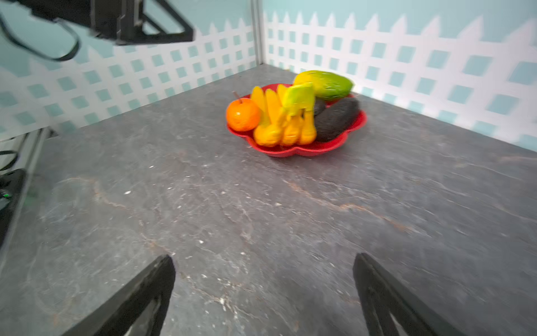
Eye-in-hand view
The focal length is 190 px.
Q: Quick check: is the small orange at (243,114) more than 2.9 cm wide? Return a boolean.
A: True
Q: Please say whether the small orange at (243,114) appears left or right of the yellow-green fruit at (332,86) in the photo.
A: left
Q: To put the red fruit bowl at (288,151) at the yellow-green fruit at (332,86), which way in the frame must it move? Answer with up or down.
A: up
